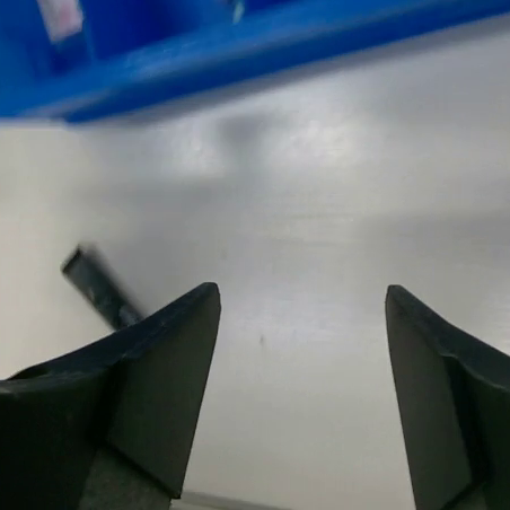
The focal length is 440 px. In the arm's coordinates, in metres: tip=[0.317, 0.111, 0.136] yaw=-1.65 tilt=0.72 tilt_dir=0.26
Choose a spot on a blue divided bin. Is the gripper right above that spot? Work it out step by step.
Blue divided bin: pixel (264, 33)
Going straight down, the gripper lands at: (366, 230)
Gap right in the image ≈ -0.023 m
Gap up in the image ≈ 0.090 m
Image right, in the arm's axes = (cos(yaw), sin(yaw)) = (cos(-1.65), sin(-1.65)) = (-0.079, -0.997)
Image up, in the arm's axes = (-sin(yaw), cos(yaw)) = (0.997, -0.079)
Move = gap right × image right + gap up × image up = -0.023 × (-0.079, -0.997) + 0.090 × (0.997, -0.079) = (0.092, 0.016) m
Target = tip + move = (0.317, 0.111) + (0.092, 0.016) = (0.409, 0.127) m
Distance to move = √(0.092² + 0.016²) = 0.093 m
Lined up (within 0.02 m)? 0.093 ≥ 0.02, so no
